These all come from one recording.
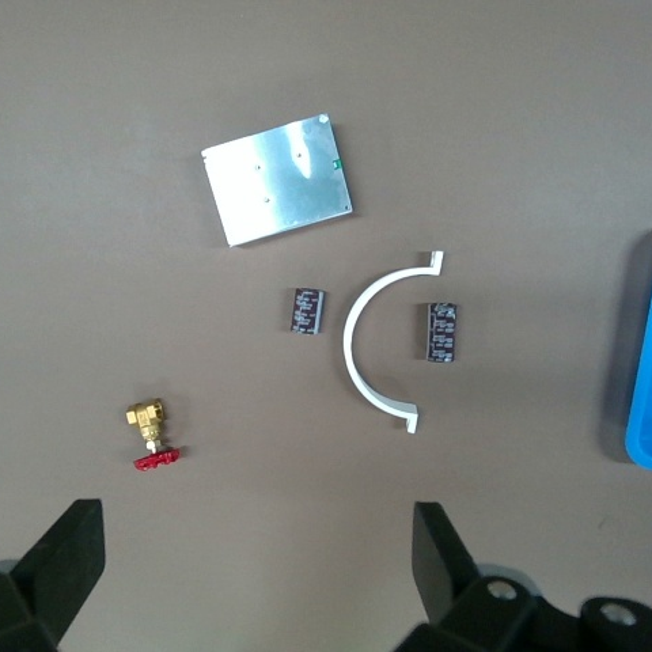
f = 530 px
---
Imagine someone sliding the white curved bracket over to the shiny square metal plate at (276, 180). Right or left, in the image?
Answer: Left.
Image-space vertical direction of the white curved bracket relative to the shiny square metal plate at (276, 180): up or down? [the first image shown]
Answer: Down.
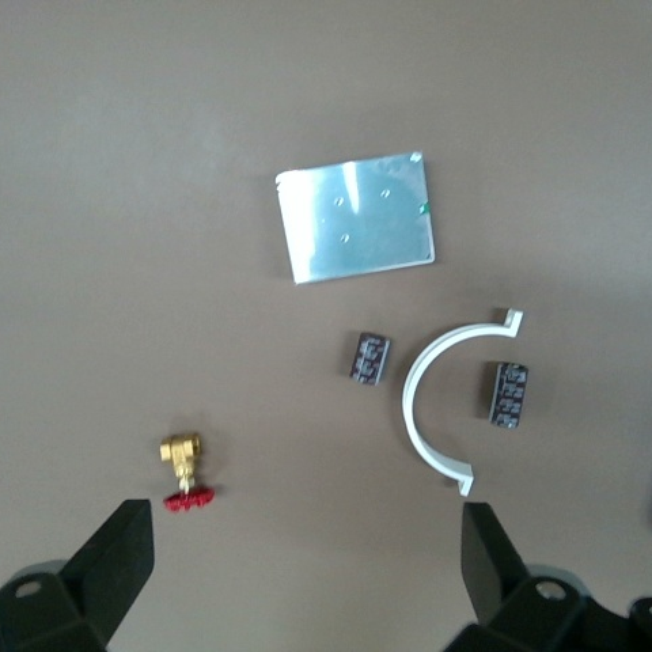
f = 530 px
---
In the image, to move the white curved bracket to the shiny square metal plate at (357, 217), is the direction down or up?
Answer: Up.
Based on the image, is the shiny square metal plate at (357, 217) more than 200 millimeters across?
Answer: No.
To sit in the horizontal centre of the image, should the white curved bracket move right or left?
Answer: Left.
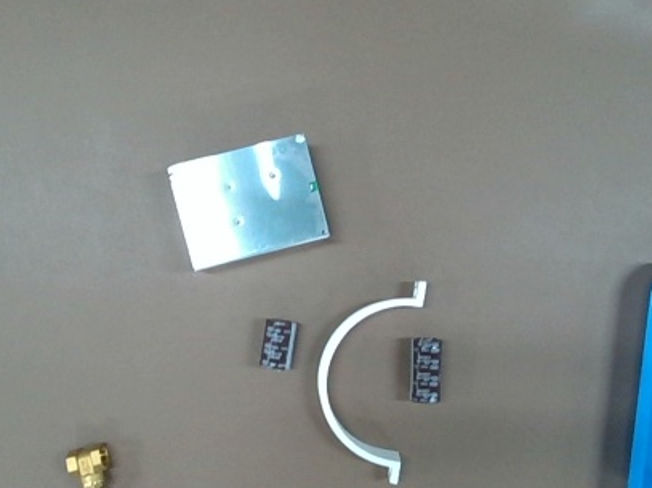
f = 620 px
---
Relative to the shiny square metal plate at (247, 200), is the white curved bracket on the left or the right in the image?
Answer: Right.
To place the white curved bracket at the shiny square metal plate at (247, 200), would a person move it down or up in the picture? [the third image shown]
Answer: Up.
